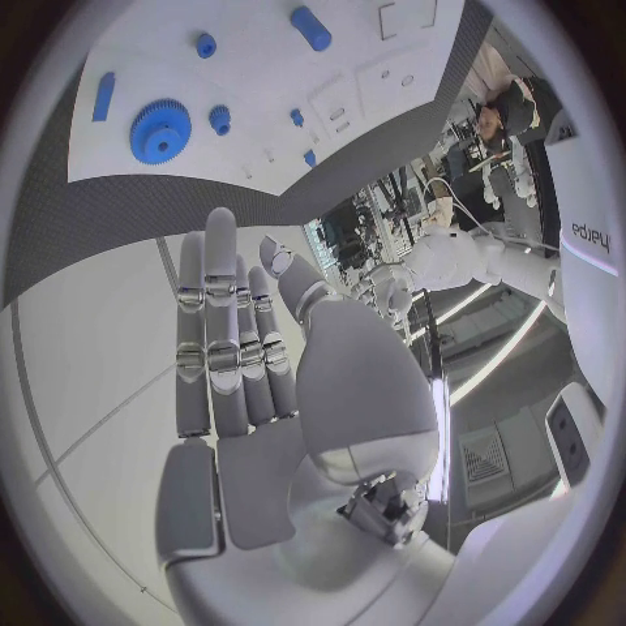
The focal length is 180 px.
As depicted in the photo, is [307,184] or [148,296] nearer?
[307,184]

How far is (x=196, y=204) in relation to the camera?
255mm

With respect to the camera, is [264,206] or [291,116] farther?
[264,206]

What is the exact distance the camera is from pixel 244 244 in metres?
1.21

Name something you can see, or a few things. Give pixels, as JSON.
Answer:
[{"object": "gear", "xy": [161, 128]}, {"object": "board", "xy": [261, 91]}]

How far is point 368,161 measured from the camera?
1.341 feet

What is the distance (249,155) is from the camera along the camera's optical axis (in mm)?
220

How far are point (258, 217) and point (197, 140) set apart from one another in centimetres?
32.5

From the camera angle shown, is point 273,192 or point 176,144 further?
point 273,192

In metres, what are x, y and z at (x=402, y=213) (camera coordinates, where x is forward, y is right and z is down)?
(0.714, 0.456, -0.382)

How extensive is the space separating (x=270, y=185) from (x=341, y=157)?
0.17m

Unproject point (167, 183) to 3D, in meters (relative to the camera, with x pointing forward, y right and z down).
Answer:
(0.171, -0.190, -0.143)

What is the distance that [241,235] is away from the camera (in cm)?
121.3

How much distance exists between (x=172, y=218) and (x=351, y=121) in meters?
0.34

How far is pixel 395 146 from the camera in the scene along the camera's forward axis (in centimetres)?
36.6

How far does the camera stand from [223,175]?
0.23 meters

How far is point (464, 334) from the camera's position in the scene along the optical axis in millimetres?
2536

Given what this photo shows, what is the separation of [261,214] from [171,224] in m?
0.25
